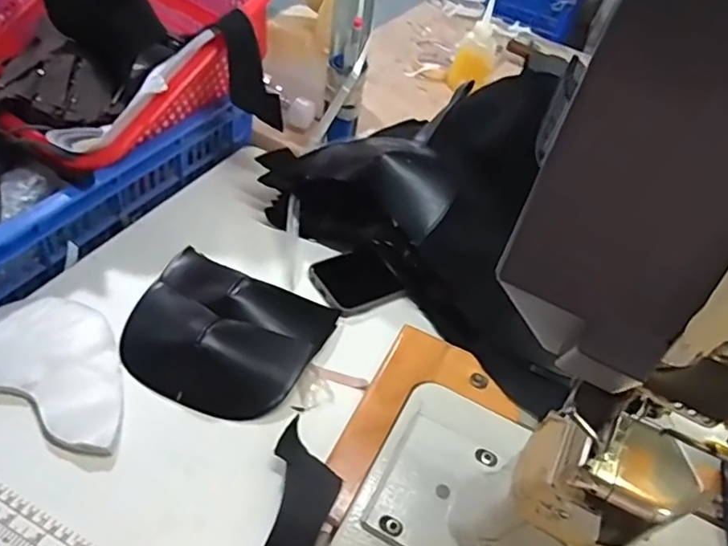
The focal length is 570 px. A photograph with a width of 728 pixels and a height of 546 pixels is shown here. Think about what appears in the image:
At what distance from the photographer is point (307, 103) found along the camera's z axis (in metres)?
0.780

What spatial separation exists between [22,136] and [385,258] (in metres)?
0.378

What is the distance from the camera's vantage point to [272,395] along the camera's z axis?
476 mm

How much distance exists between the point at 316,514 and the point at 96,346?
0.240 metres

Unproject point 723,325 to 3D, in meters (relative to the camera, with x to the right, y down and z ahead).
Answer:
(0.100, 0.015, 0.158)

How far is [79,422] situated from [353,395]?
0.220 metres

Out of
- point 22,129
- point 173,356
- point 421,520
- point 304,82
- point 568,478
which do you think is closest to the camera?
point 568,478

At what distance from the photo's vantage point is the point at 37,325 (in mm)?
491

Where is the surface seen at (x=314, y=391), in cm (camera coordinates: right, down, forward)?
(-4.3, 10.5, 50.0)

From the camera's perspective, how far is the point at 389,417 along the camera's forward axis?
0.477 meters

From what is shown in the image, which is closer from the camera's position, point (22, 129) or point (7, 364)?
point (7, 364)

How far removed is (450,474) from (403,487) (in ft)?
0.128

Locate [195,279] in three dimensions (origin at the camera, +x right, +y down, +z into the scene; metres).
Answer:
(-0.152, 0.007, 0.518)

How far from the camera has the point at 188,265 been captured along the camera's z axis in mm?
541

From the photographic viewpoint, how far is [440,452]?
17.88 inches

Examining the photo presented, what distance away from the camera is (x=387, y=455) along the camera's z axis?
1.494 feet

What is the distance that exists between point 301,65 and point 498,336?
1.541 ft

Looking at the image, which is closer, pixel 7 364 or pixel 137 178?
pixel 7 364

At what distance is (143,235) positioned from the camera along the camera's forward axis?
61.2cm

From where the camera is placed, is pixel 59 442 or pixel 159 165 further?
pixel 159 165

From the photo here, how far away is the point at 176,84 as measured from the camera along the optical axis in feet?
1.940

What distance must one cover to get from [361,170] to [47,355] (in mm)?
330

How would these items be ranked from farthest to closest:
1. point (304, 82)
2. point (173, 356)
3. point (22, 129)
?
point (304, 82) > point (22, 129) > point (173, 356)
